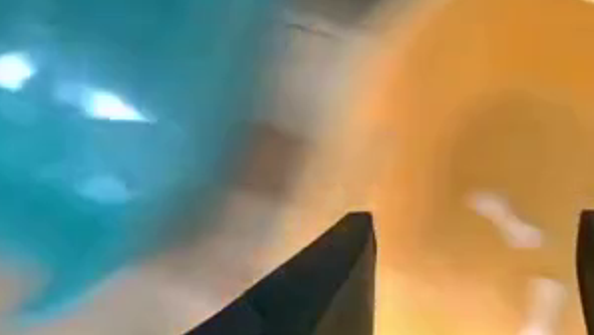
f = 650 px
Q: If I'm looking through this camera, how far away is the surface at (178, 326)? No need to be exact. Tell me briefly.
A: Somewhere near 0.27 m.
Q: Camera distance of the surface at (315, 52)? No need to be exact. Tell me briefly.
A: Its depth is about 0.25 m.
Q: What's the distance from my viewpoint to the surface at (309, 24)? No need to be exact. Tell me briefly.
A: I'd estimate 0.25 m.
Q: how far away is the surface at (196, 116) from the camera in this shot
No need to be exact. Tell me briefly.
A: 0.26 m or so.
Q: Report the point-to-point distance between the surface at (192, 14) and the surface at (232, 200). No need to be exact. Tell me briefly.
A: About 0.08 m, straight-line.
